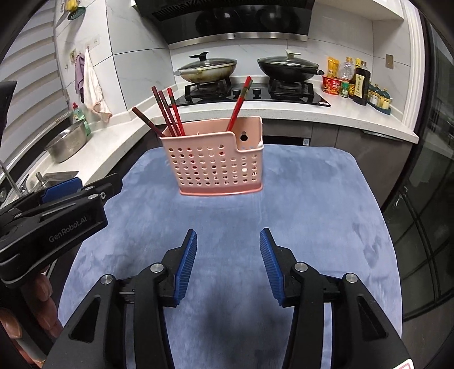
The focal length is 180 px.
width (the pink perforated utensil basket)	0.18 metres
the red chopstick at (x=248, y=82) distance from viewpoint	0.26 metres
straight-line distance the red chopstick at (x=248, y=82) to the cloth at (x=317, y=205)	0.27 metres
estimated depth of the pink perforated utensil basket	0.32 metres
